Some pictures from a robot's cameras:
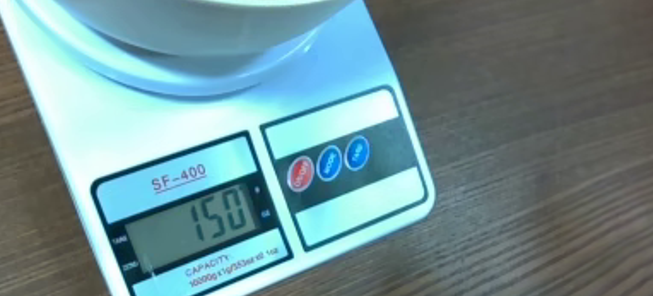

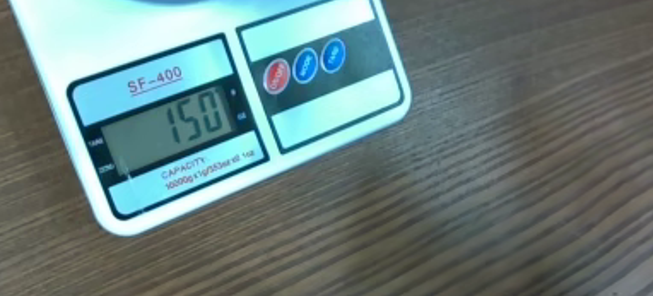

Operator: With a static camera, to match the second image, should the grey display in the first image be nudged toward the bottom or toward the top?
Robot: toward the top
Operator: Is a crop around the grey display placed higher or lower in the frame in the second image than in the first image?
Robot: higher
